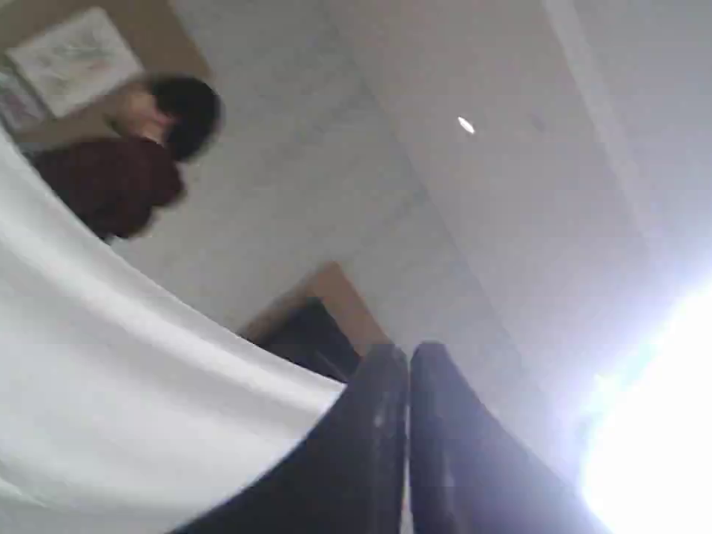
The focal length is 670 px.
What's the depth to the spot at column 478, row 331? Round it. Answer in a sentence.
Its depth is about 2.1 m.
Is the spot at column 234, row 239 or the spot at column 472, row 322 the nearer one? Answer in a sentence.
It's the spot at column 234, row 239.
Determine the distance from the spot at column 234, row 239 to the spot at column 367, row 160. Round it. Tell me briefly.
About 0.4 m apart.
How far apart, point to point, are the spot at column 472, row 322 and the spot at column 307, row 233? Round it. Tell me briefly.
approx 0.6 m
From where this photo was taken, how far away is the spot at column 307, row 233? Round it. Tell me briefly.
Approximately 1.8 m.
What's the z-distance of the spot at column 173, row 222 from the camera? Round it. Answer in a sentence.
It's roughly 1.7 m from the lens.
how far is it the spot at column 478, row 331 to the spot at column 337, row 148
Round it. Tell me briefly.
Approximately 0.7 m.
